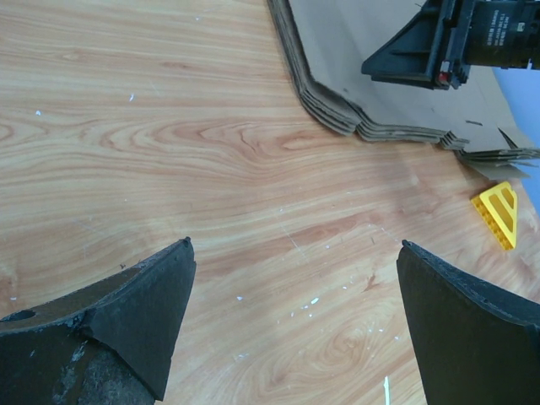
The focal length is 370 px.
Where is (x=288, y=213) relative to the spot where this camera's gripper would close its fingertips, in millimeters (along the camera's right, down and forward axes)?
(7, -9, 179)

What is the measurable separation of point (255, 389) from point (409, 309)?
164 millimetres

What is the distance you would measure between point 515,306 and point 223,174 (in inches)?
9.90

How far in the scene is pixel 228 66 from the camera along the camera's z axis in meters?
0.357

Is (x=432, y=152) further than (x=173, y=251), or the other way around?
(x=432, y=152)

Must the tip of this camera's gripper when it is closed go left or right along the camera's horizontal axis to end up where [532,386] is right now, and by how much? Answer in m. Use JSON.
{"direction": "right", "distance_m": 0.037}

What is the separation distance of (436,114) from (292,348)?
424 mm

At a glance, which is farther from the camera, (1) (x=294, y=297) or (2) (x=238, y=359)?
(1) (x=294, y=297)

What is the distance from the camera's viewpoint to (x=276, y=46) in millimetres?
410

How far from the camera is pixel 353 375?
0.296 m

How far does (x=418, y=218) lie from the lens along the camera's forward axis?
0.432m

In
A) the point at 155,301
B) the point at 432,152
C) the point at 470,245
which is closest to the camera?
the point at 155,301

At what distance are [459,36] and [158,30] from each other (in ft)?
0.877

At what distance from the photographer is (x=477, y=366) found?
0.080m

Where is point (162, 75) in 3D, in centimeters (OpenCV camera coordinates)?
(-8.9, -10.6, 31.3)

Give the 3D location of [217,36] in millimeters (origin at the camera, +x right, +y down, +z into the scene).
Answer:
(-52, -164, 366)

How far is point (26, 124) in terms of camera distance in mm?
242

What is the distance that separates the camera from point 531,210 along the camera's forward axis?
636mm

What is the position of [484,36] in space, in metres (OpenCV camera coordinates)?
(0.191, -0.148, 0.309)

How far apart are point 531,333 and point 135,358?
0.299 ft

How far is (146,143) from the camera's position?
28.1 cm

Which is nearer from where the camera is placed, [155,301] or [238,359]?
[155,301]

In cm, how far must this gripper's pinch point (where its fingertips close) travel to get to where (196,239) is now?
13.9

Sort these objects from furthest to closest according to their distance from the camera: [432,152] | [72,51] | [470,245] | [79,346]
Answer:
[432,152] > [470,245] > [72,51] > [79,346]

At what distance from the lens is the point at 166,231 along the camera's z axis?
26.2 cm

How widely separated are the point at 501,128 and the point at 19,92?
28.44 inches

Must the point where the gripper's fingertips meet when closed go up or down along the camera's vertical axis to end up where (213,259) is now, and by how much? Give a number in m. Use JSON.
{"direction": "down", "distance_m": 0.023}
